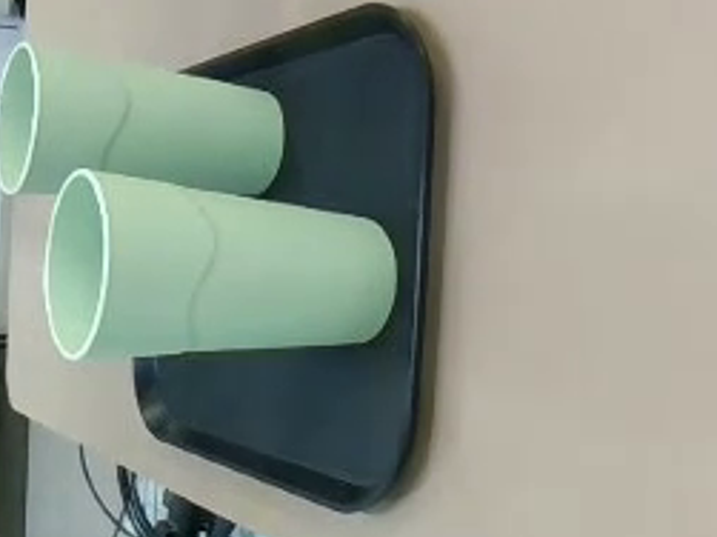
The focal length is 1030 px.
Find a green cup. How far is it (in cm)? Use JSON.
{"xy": [152, 267], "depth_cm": 43.9}
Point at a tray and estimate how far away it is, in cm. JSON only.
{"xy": [318, 421], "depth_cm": 57.4}
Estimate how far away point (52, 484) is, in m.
3.847
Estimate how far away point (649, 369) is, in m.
0.370
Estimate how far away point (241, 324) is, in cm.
47.7
